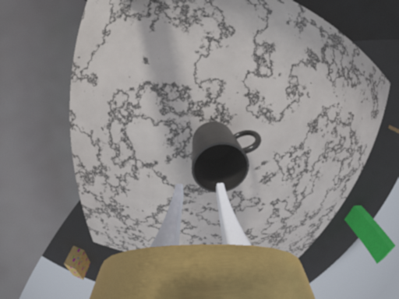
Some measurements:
Between pixel (49, 238) and pixel (147, 115), the more distant from the lens is pixel (49, 238).
Measured from the camera, the mug at pixel (220, 155) is 13.3 inches away.
The photo places pixel (146, 159) at a depth of 13.5 inches.
The z-distance from the camera to pixel (150, 15) is 9.0 inches.
The distance between the lens and pixel (136, 108) is 11.7 inches.
In the real scene, the mug at pixel (220, 155) and pixel (294, 162) are separated by 7.3 inches, point to point.
Measured in 3D, the distance from pixel (136, 108) to pixel (338, 114) is 18.1 inches.
